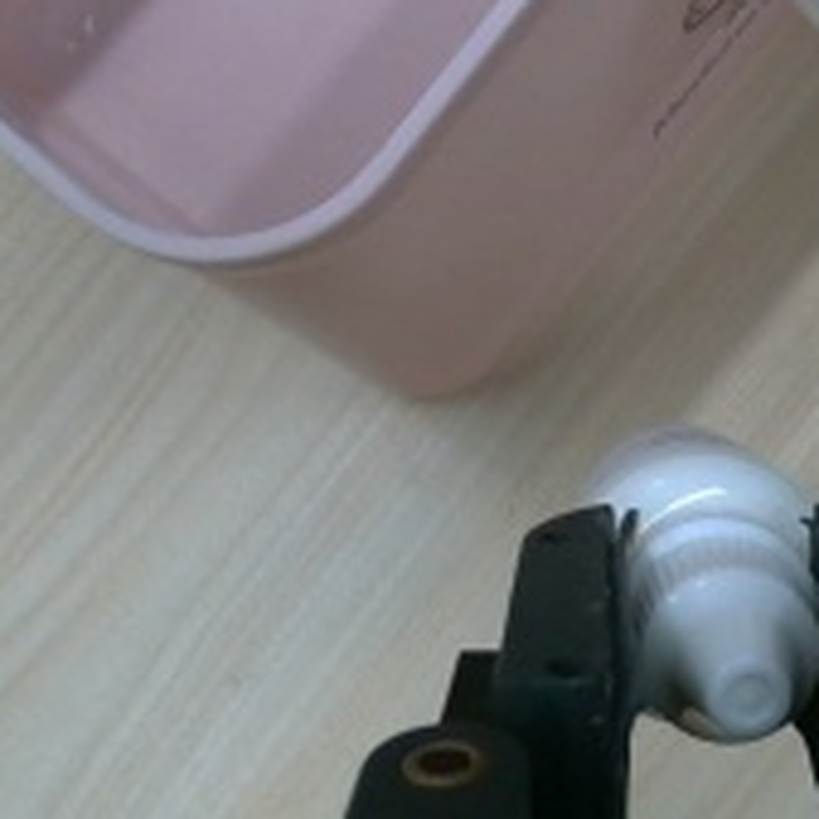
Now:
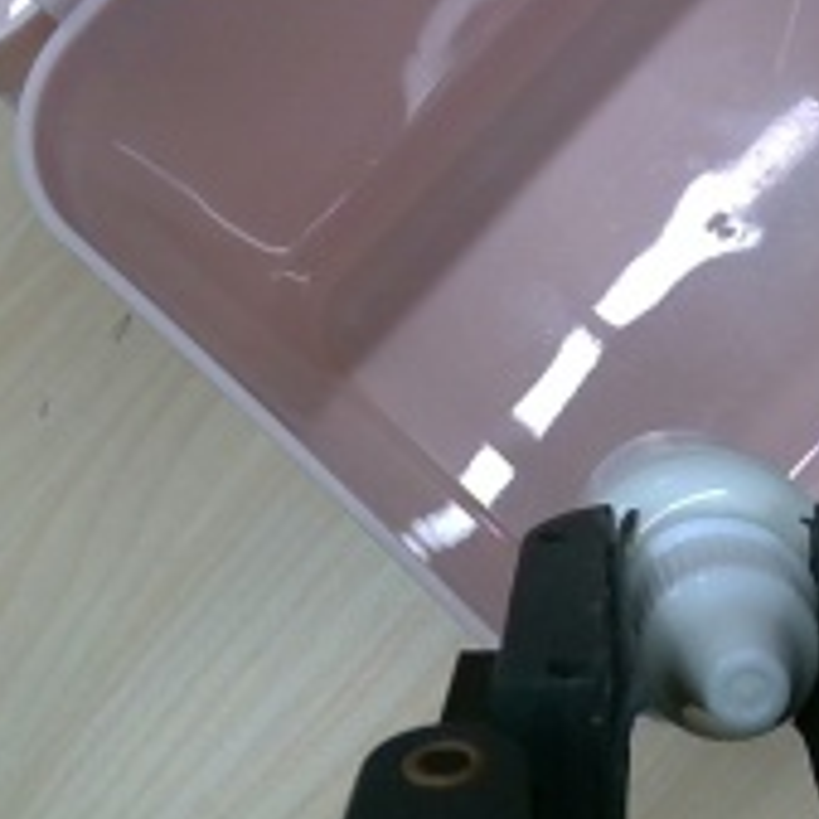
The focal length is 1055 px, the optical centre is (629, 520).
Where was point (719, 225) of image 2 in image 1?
out of view
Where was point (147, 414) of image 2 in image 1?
out of view
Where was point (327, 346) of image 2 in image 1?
[28, 73]
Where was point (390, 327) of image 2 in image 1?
[104, 48]
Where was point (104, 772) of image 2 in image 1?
out of view
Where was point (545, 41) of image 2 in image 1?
out of view
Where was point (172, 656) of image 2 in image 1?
out of view
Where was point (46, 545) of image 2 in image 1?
out of view
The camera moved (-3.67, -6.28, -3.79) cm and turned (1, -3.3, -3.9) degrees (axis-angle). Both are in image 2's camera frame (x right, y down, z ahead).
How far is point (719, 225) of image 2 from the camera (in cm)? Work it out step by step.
Match in image 1: out of view, so can't triangulate
Depth by eye ≈ 29.6 cm
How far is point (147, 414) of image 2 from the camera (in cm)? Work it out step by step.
Match in image 1: out of view, so can't triangulate
Depth by eye ≈ 30.2 cm
